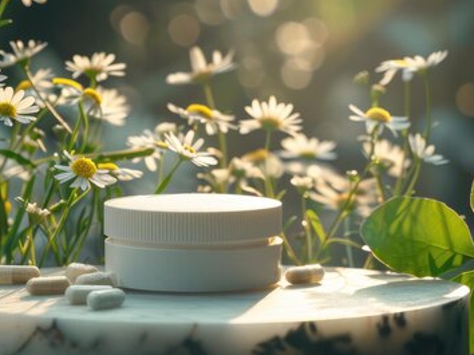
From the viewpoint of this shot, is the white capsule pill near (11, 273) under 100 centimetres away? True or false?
True.

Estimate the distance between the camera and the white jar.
59.7 centimetres.

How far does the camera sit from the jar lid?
59.9 centimetres.

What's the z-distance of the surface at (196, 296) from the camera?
59.6 centimetres.

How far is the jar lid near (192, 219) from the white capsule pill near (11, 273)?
7.8 centimetres.

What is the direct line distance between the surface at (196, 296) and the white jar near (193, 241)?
2.0 centimetres.

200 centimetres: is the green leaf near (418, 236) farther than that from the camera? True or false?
False.

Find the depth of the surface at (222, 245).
60.1 centimetres.

